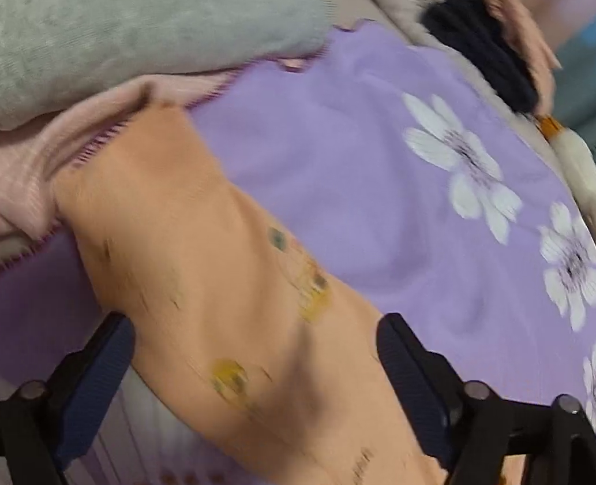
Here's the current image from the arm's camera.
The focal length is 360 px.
A string stretched from pixel <469, 25> to the grey folded garment at <98, 14> would measure 0.62 m.
The grey folded garment at <98, 14> sits 0.09 m from the camera.
The vector from pixel <557, 138> to pixel <228, 429> has a length of 1.01 m.
Relative to the camera, pixel <423, 12> sits at a depth of 0.50 m.
The camera is separated from pixel <228, 429> by 0.12 m.
Depth-wise, pixel <469, 25> exceeds pixel <233, 432> by 0.37 m.
From where the picture was taken, pixel <557, 138> is about 0.74 m away.
